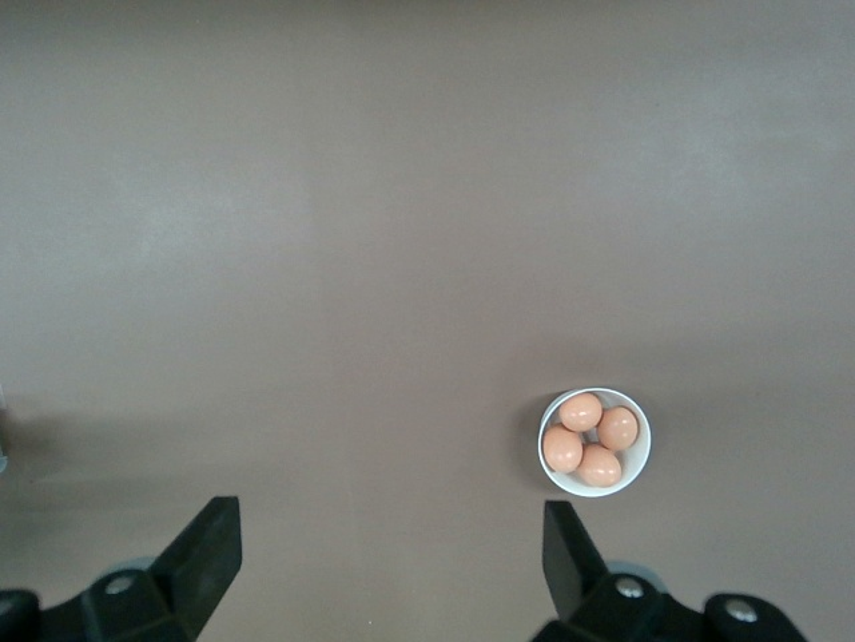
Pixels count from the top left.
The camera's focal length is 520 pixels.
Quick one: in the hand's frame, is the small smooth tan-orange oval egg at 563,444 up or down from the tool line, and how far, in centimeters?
It's 10.9 centimeters down.

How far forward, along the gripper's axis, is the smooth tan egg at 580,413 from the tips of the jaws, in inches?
14.3 inches from the fingertips.

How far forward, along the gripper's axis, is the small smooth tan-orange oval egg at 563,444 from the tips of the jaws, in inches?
14.2 inches from the fingertips.

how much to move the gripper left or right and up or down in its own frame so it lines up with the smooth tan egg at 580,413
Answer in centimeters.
Go 16.9 centimeters right and 7.7 centimeters down.

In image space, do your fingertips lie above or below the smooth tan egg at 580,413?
In the photo, the fingertips are below the smooth tan egg at 580,413.

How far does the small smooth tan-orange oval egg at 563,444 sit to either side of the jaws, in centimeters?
15.2 centimeters right.

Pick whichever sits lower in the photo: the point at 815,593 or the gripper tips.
The point at 815,593 is lower in the photo.

